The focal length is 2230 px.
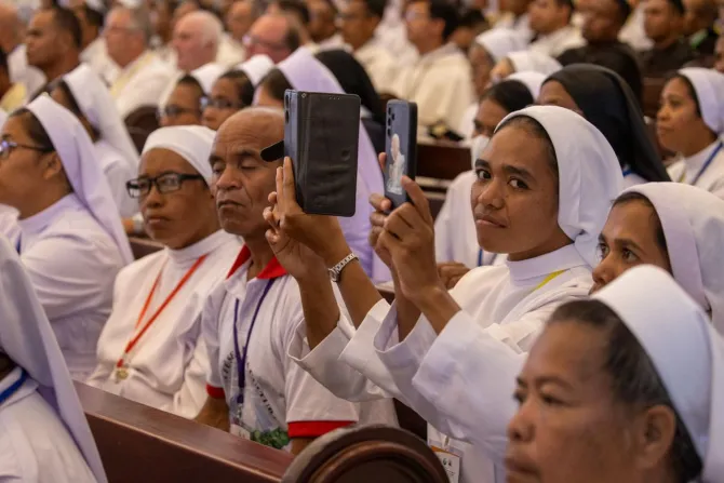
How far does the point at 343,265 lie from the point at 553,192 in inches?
24.9

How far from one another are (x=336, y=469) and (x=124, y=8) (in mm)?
18628

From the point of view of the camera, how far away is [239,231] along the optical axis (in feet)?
23.6

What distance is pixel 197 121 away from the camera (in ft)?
46.5

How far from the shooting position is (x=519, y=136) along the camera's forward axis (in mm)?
5848

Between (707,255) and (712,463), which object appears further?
(707,255)

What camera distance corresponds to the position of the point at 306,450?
4234mm

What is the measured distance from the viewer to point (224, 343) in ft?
23.8

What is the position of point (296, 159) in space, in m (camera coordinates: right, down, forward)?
(-0.15, -0.19, 5.22)

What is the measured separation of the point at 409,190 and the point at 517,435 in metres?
1.07

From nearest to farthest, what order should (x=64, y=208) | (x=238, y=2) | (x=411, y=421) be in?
1. (x=411, y=421)
2. (x=64, y=208)
3. (x=238, y=2)

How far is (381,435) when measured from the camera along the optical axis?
14.1ft

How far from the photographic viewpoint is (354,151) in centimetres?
520

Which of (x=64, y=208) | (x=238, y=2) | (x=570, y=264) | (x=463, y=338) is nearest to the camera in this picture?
(x=463, y=338)

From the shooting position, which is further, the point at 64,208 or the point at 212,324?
the point at 64,208

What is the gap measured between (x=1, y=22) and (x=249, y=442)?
18.1m

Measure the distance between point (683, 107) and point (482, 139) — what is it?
6.59 ft

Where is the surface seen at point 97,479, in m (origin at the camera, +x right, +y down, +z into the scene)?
(-0.64, 0.57, 5.36)

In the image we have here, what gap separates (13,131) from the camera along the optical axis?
10.1 meters

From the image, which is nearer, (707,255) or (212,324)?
(707,255)

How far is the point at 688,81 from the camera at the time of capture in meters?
12.1

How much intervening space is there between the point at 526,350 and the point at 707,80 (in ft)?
23.0

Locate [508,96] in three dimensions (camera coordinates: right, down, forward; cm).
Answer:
(70, -70, 1070)
